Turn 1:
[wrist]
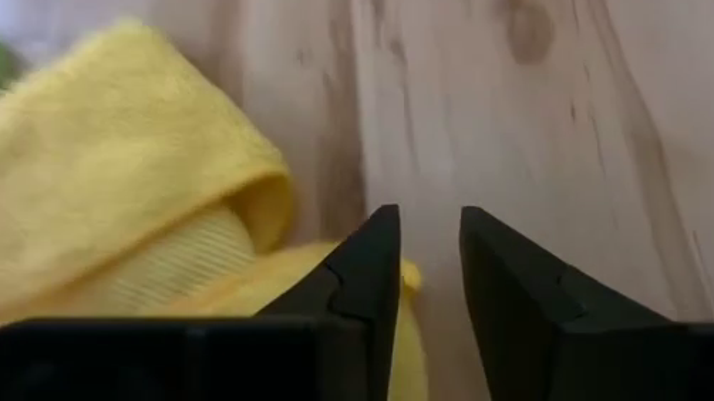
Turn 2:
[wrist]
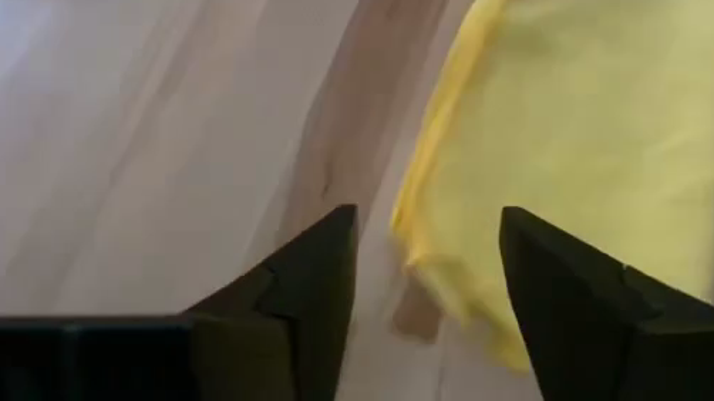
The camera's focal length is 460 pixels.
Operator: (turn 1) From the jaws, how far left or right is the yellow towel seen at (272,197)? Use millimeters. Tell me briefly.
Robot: About 50 mm left, I think.
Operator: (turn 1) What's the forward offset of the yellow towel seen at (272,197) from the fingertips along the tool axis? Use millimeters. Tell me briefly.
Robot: 38 mm from the fingertips.
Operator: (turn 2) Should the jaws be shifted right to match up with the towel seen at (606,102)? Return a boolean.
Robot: true
